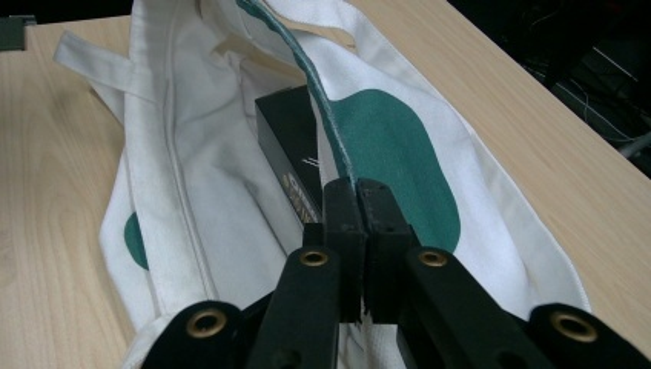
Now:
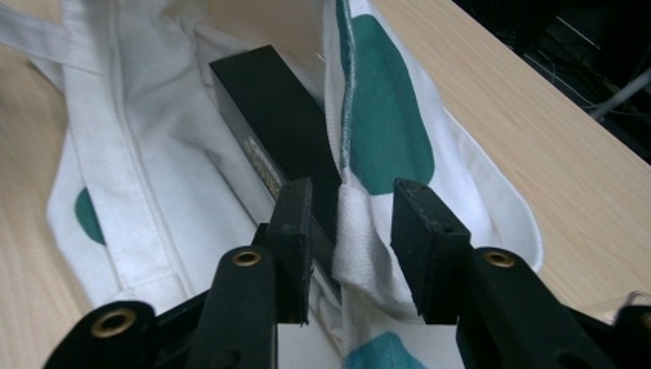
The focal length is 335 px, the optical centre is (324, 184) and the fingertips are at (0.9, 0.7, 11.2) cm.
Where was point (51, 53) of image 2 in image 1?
[116, 81]
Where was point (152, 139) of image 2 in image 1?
[195, 166]
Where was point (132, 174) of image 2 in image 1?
[176, 199]
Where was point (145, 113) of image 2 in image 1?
[190, 140]
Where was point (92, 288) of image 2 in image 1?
[135, 311]
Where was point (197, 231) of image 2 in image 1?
[233, 262]
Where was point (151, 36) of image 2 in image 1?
[201, 69]
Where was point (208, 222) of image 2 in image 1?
[243, 253]
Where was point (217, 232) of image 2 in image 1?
[251, 265]
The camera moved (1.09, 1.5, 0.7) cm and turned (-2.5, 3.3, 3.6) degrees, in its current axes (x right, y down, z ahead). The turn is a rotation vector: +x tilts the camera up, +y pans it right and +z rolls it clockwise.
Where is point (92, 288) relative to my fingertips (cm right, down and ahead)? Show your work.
Same point in image 1: (135, 311)
Lens distortion: small
Corrected for the turn = (135, 311) rotated by (2.5, -3.3, -3.6) degrees = (120, 311)
Parallax in x = 120 - 92 = 28 px
Pixels from centre = 120 - 324 = -204 px
Depth = (focal length * move right - pixels from centre * move ahead) / parallax = (335 * 1.09 - (-204) * 0.7) / 28 = (365.15 - (-142.8)) / 28 = 507.95 / 28 = 18.1 cm
Right of the camera ≈ -12.7 cm
Down from the camera ≈ 5.7 cm
Offset = (right, down, depth) - fingertips = (-12.7, 5.7, 18.1) - (0.9, 0.7, 11.2) = (-13.6, 5.0, 6.9) cm
Would closing now pinch that exact spot? no
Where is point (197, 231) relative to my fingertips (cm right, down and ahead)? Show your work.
Same point in image 1: (233, 262)
Lens distortion: small
Corrected for the turn = (233, 262) rotated by (2.5, -3.3, -3.6) degrees = (218, 254)
Parallax in y = 254 - 231 = 23 px
Pixels from centre = 254 - 184 = 70 px
Depth = (focal length * move down - pixels from centre * move ahead) / parallax = (335 * 1.5 - 70 * 0.7) / 23 = (502.5 - 49) / 23 = 453.5 / 23 = 19.7 cm
Right of the camera = (x - centre x) * depth / focal length = (197 - 324) * 19.7 / 335 = -7.5 cm
Down from the camera = (y - centre y) * depth / focal length = (231 - 184) * 19.7 / 335 = 2.8 cm
Offset = (right, down, depth) - fingertips = (-7.5, 2.8, 19.7) - (0.9, 0.7, 11.2) = (-8.4, 2.1, 8.5) cm
Would closing now pinch that exact spot? no
